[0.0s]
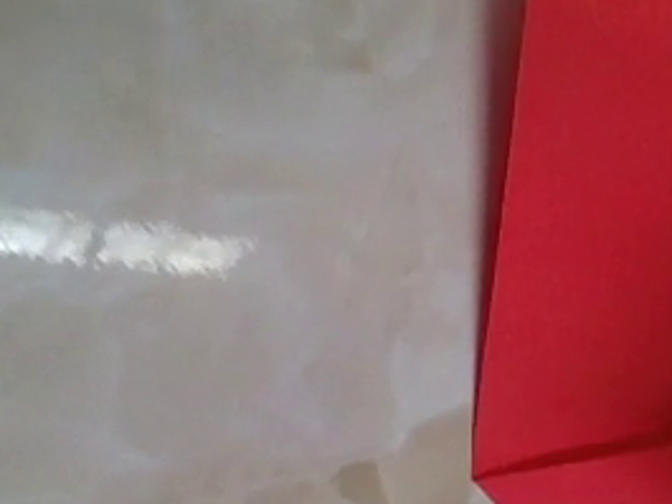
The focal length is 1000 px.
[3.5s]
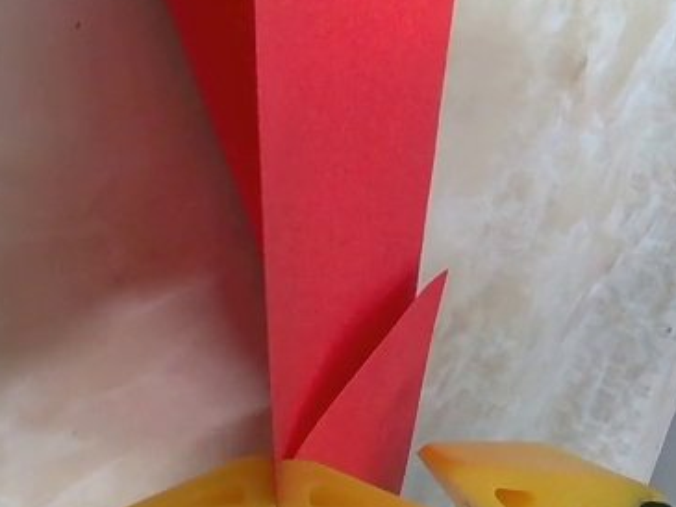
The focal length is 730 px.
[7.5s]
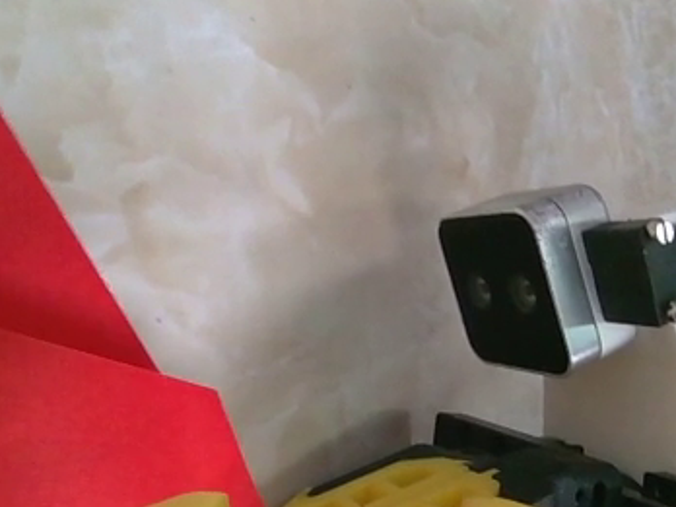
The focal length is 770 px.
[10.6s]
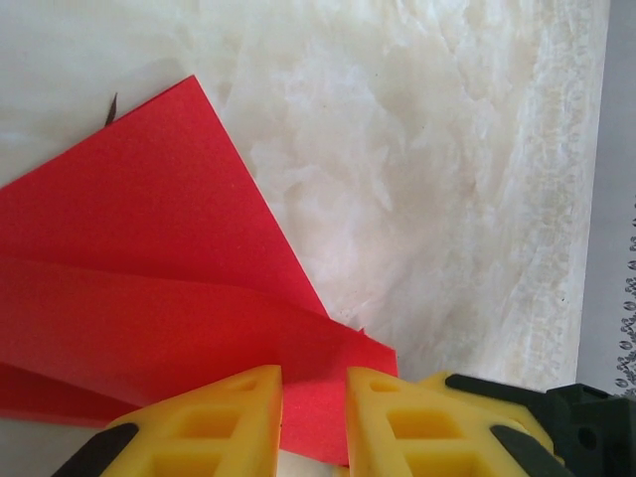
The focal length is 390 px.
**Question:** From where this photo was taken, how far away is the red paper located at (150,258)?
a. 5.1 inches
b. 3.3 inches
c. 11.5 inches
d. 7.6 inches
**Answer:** b

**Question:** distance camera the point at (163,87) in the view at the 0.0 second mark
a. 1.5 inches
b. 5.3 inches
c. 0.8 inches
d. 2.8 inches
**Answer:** b

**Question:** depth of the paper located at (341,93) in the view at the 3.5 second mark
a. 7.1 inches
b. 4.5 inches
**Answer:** b

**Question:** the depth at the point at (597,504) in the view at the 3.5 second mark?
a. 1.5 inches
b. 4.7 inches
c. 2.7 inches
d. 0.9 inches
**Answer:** b

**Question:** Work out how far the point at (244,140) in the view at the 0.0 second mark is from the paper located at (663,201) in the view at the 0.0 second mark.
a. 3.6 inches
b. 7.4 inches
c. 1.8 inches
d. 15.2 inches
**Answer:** a

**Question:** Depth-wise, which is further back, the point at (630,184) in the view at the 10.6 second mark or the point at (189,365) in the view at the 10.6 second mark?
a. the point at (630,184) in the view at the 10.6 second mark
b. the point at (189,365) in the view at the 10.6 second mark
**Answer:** a

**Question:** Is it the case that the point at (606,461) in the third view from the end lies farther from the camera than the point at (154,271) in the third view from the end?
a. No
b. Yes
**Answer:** b

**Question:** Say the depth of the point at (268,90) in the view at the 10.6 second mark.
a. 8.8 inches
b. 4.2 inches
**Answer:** b

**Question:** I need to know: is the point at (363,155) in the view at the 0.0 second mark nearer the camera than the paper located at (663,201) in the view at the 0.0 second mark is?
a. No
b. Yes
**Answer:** b

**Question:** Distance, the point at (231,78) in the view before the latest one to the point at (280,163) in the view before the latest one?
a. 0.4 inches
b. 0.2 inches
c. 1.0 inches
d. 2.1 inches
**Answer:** c

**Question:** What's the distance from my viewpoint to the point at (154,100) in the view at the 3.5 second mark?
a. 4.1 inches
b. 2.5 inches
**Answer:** a

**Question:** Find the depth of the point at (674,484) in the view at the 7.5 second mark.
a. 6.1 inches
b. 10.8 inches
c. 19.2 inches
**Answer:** a

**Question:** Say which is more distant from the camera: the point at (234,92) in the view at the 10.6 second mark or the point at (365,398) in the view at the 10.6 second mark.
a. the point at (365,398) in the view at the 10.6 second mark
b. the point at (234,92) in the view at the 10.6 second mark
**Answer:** b

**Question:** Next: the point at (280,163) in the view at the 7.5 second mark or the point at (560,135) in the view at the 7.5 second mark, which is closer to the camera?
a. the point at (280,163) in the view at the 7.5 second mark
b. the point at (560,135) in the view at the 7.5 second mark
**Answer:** a

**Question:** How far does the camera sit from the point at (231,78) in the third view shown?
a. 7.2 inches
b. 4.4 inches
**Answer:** a

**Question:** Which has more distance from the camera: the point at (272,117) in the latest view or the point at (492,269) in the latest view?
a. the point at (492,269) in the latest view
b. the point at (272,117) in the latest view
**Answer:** a

